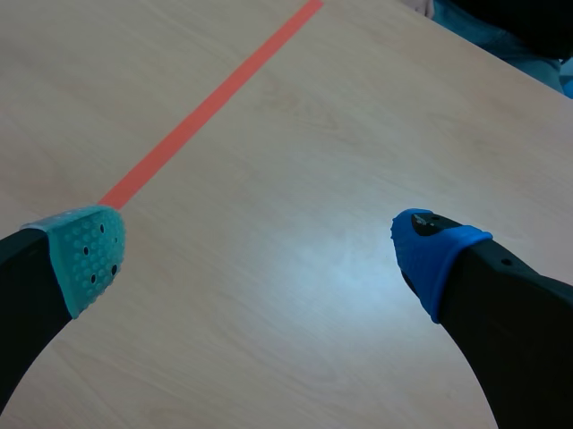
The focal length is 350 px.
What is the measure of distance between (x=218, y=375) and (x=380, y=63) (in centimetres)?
42.4

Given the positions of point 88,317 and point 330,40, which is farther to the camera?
point 330,40

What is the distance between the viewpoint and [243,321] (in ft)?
0.980

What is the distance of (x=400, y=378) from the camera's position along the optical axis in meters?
0.304

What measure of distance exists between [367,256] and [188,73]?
0.285m

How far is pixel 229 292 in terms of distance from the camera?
1.005ft

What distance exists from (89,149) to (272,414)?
292 mm

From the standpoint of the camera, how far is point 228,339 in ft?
0.952

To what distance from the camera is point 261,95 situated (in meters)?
0.406

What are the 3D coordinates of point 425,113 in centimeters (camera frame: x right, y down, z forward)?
(17.1, -12.7, 44.7)

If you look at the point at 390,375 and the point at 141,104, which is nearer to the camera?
the point at 390,375

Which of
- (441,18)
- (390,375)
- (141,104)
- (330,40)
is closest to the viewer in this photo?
(390,375)

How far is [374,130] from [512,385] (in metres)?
0.372

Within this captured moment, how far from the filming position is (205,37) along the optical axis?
0.426 meters

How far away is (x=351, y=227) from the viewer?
0.357 metres

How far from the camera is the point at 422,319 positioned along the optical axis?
0.330 m

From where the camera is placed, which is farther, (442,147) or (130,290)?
(442,147)

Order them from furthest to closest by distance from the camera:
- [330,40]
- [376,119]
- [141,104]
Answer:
[330,40] > [376,119] > [141,104]

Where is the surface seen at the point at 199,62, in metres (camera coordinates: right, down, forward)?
(-0.109, -0.177, 0.408)

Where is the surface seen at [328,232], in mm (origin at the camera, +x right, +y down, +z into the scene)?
(35, 20, 349)

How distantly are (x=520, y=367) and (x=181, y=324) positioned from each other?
26.5 cm

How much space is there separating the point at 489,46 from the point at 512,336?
0.901 m

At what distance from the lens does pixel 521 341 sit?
0.070 metres
